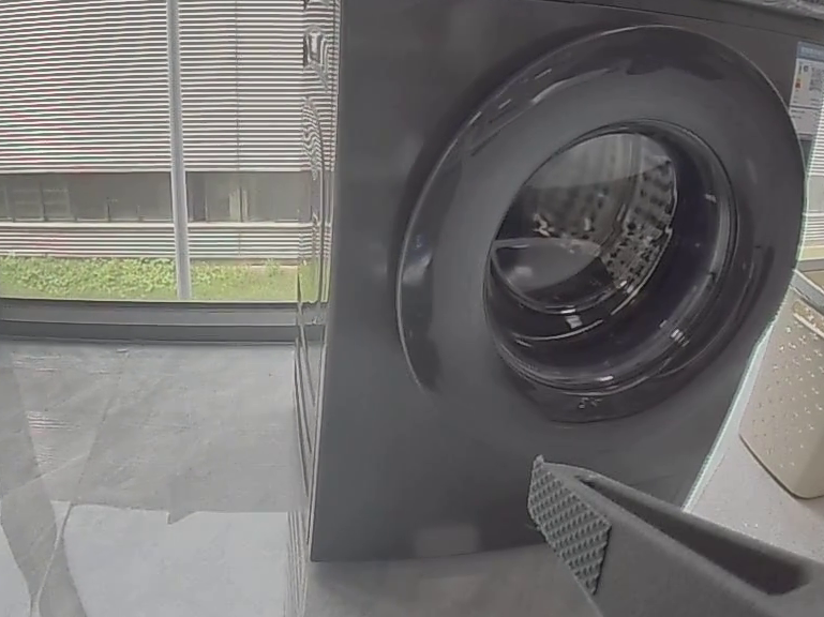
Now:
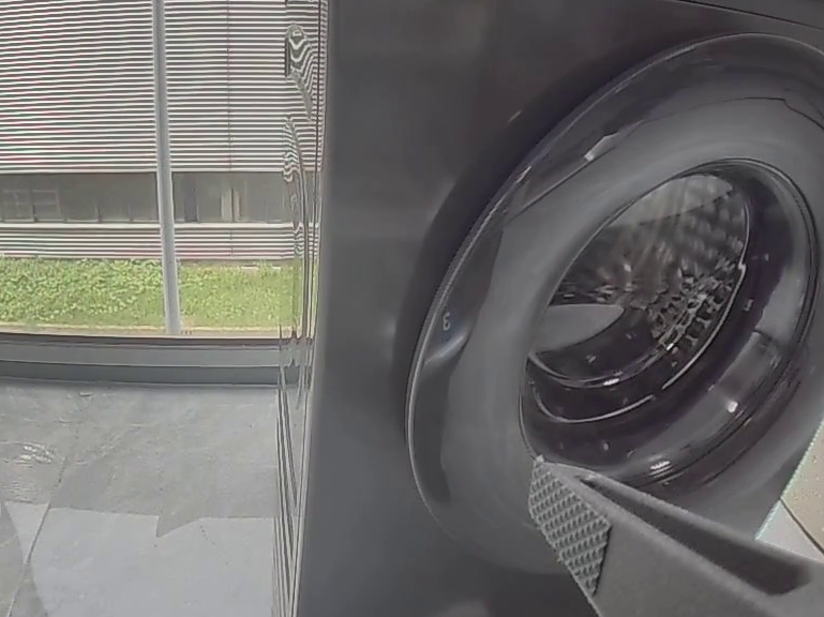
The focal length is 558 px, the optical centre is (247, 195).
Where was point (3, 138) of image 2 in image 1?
[52, 123]
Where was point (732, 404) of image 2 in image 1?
[675, 332]
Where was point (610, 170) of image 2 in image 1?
[543, 130]
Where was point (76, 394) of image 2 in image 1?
[113, 351]
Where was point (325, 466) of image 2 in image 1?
[338, 354]
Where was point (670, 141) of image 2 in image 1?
[588, 107]
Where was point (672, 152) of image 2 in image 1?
[590, 115]
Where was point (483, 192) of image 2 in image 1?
[448, 141]
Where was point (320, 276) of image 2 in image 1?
[334, 201]
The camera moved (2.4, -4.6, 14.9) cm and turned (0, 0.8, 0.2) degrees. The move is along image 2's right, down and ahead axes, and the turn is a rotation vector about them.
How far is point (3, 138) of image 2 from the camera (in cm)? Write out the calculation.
Same point in image 1: (52, 123)
Lens distortion: too large to triangulate
Estimated depth ≈ 98.7 cm
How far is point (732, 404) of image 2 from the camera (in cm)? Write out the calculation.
Same point in image 1: (675, 332)
Lens distortion: too large to triangulate
Estimated depth ≈ 40.1 cm
